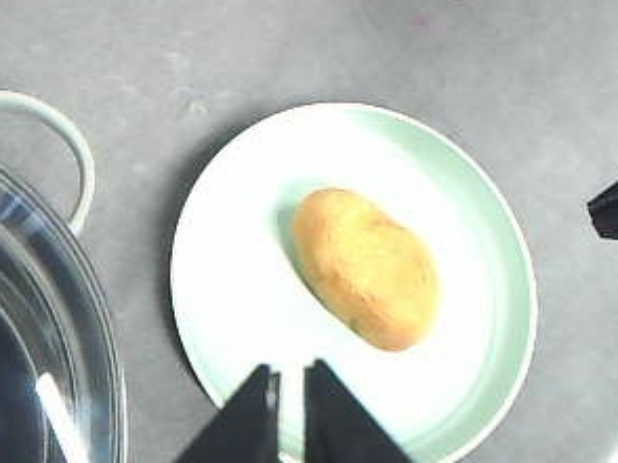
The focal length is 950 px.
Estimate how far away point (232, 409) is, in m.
0.11
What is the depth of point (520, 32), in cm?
62.5
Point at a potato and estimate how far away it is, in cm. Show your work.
Pixel: (364, 264)
Edge pixels: (297, 210), (431, 322)
Span in the image = √((431 - 297)² + (322 - 210)²) = 175 px
True span ≈ 9.0 cm
Distance from the camera = focal length · true span / span in the image = 950 · 9.0 / 175 = 48.9 cm
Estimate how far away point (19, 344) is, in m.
0.42
